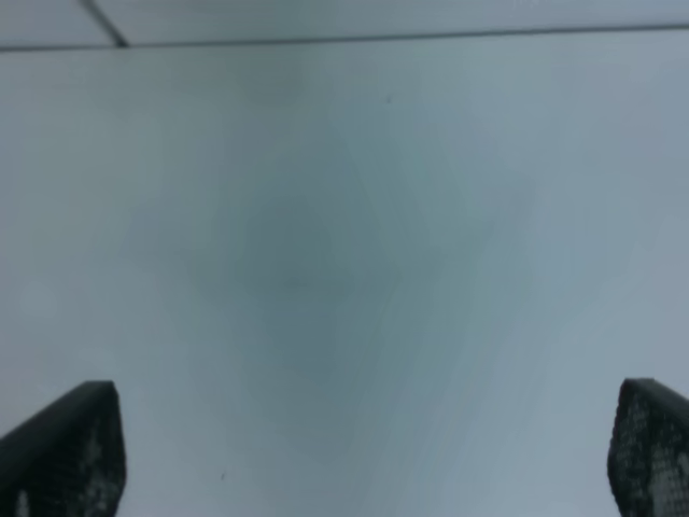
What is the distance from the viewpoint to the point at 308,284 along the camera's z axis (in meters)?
0.31

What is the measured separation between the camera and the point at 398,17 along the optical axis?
29.0 centimetres

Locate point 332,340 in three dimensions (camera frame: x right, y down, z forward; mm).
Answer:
(-7, 38, 305)

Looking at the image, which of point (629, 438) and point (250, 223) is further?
point (250, 223)

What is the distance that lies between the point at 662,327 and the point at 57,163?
29.2 centimetres

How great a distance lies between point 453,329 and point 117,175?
0.562ft

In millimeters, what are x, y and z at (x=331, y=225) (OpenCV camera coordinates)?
(-7, -16, 307)

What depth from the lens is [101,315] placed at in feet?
0.99

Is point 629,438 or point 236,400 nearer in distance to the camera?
point 629,438

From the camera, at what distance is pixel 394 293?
0.31m

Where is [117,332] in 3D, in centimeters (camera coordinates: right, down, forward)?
(-10.4, 3.3, 30.1)

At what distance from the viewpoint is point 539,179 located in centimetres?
31.3

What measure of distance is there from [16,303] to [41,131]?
0.08m

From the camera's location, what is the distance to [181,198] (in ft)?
1.00

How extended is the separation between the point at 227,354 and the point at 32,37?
0.16 meters

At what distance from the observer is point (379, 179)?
309mm

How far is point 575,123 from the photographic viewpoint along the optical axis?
31.5 cm

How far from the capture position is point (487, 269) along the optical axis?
310 mm

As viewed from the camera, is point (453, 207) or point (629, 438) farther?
point (453, 207)

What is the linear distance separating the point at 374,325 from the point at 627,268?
12.3cm
